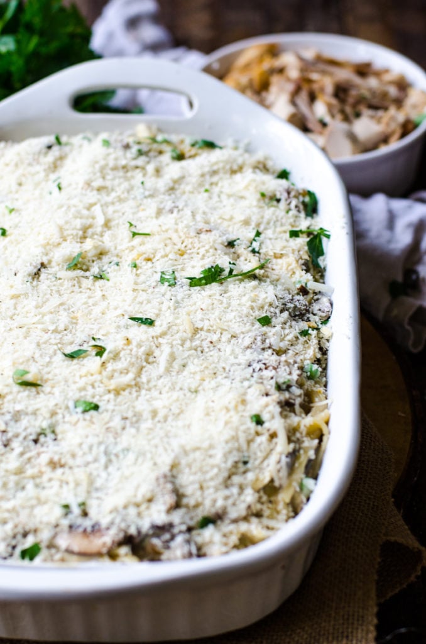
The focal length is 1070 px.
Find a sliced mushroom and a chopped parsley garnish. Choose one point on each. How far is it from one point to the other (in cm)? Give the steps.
Sliced mushroom: at (86, 541), depth ≈ 45.8 cm
Chopped parsley garnish: at (218, 274), depth ≈ 56.2 cm
Gap across the image ≈ 13.2 cm
Depth gap = 56.2 - 45.8 = 10.4 cm
Total distance = √(gap across the image² + depth gap²) = √(13.2² + 10.4²) = 16.8 cm
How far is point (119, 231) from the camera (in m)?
0.593
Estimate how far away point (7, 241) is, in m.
0.584
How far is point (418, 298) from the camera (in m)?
0.703
